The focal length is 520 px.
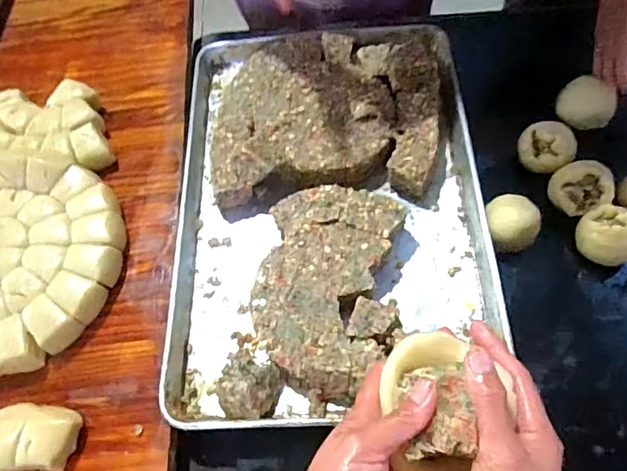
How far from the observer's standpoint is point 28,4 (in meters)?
0.948

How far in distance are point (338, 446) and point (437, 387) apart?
0.234 feet

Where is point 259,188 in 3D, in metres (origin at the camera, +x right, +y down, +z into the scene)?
(-0.079, -0.067, 0.752)

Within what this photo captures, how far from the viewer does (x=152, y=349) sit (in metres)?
0.627

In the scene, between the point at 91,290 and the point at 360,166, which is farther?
the point at 360,166

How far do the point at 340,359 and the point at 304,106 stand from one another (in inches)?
15.14

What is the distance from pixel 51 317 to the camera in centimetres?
62.0

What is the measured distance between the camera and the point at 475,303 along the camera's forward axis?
65.3 cm

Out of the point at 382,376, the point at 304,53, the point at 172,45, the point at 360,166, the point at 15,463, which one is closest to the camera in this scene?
the point at 382,376

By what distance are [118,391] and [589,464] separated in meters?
0.535

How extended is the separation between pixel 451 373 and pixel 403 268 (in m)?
0.369

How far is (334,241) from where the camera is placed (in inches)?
25.88

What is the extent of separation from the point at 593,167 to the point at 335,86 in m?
0.375

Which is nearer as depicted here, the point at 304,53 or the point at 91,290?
the point at 91,290

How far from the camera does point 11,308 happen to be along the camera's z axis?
62.4 centimetres

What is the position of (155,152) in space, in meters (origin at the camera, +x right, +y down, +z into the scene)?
(-0.237, -0.124, 0.779)

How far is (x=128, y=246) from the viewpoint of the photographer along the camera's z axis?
2.330ft

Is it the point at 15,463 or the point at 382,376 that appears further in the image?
the point at 15,463

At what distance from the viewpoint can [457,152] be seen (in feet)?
2.452

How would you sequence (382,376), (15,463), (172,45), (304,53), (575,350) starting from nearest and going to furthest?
1. (382,376)
2. (15,463)
3. (575,350)
4. (304,53)
5. (172,45)

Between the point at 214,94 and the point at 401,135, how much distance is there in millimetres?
332

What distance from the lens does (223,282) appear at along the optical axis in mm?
703

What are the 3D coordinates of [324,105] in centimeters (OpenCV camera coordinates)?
(1.6, -19.3, 77.2)
